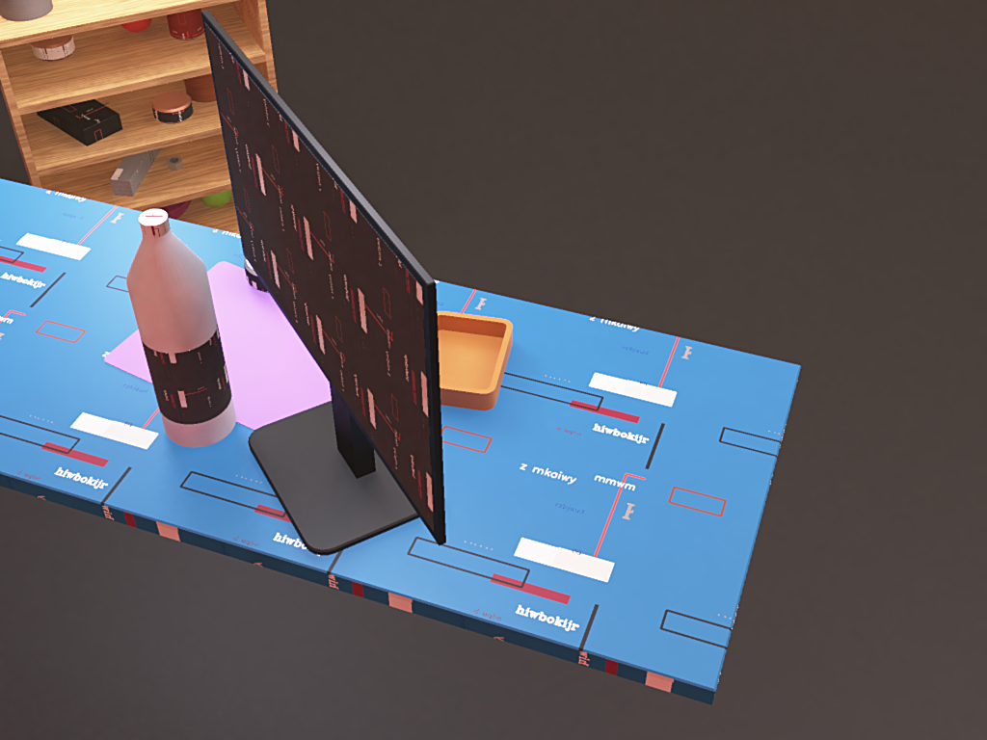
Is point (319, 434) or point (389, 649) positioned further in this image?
point (389, 649)

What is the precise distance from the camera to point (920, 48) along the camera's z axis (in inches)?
149.40

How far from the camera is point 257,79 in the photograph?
3.901 feet

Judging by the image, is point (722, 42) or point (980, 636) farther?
point (722, 42)

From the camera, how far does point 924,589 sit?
228.3cm

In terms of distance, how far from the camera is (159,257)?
130.7 centimetres

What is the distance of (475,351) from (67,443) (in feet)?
1.71

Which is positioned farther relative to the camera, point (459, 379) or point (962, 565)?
point (962, 565)

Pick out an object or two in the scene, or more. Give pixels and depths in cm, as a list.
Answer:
- monitor (339,321): 122.0 cm

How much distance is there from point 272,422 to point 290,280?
0.748 ft

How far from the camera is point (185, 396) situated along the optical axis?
141.9 centimetres

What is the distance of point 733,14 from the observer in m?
3.96

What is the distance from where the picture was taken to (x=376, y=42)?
381.5 cm

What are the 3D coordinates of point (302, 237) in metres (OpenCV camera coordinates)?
(-0.195, -0.135, 1.238)

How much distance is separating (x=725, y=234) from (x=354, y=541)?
195.6 cm

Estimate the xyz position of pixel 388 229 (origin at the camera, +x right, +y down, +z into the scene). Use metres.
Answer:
(-0.087, -0.116, 1.010)

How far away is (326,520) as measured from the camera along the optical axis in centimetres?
138.1

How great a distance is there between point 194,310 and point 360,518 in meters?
0.30
